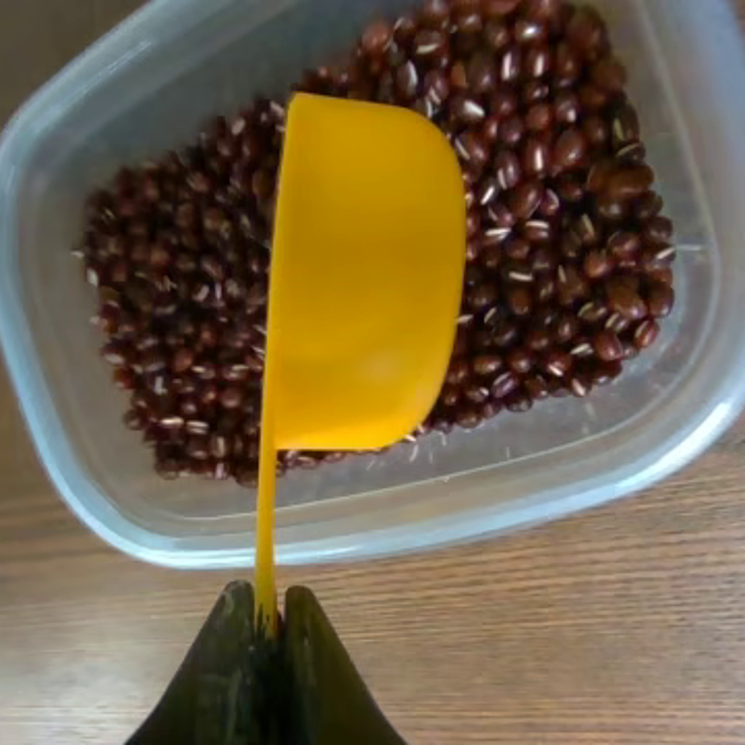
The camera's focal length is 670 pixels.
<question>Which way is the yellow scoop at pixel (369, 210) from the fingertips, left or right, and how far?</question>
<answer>Right by 1.4 centimetres</answer>
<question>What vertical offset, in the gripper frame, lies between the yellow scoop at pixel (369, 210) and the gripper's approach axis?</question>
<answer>Up by 5.0 centimetres</answer>
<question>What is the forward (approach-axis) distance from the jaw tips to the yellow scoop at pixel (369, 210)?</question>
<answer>3.6 centimetres</answer>
